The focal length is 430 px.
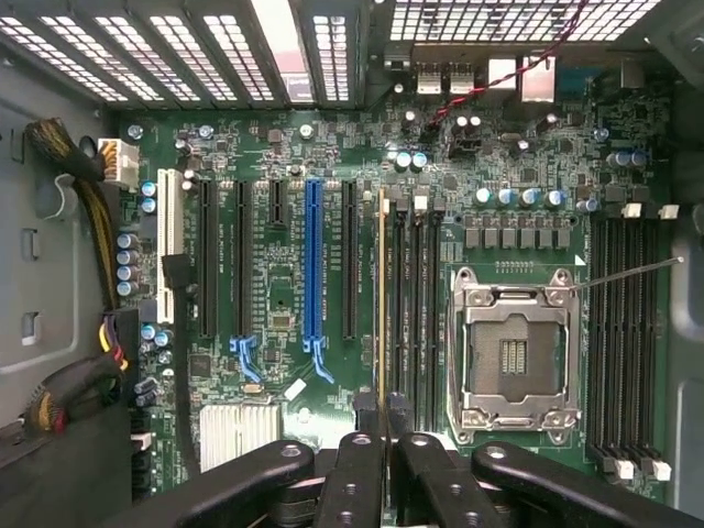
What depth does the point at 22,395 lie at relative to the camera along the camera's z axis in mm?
189

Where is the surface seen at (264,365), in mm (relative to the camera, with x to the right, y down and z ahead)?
(-50, 56, 253)

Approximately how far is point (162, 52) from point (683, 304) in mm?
299

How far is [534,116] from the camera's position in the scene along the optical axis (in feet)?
0.787

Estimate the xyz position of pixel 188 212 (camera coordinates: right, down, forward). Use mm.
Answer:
(-94, -33, 251)

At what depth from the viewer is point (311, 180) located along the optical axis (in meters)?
0.240

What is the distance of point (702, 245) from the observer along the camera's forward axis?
234 millimetres

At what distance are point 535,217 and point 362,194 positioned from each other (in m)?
0.100

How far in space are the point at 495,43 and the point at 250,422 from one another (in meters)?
0.239

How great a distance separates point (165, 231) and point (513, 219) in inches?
7.73

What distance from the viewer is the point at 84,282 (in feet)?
0.761

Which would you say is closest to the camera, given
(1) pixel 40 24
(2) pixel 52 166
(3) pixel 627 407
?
(1) pixel 40 24

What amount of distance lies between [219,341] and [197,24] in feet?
0.537

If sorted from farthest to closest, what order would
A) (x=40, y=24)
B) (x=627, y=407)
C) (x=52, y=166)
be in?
1. (x=627, y=407)
2. (x=52, y=166)
3. (x=40, y=24)

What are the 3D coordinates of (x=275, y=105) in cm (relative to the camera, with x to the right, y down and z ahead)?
(-4.3, -9.3, 24.4)

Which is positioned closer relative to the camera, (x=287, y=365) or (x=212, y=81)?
(x=212, y=81)

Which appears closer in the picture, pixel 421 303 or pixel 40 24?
pixel 40 24

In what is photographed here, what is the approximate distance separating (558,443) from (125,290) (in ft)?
0.868

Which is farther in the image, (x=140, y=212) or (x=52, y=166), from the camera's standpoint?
(x=140, y=212)

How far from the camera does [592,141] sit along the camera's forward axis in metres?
0.249

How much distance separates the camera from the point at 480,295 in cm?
24.5

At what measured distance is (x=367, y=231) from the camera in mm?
250

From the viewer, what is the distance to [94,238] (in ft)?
0.784
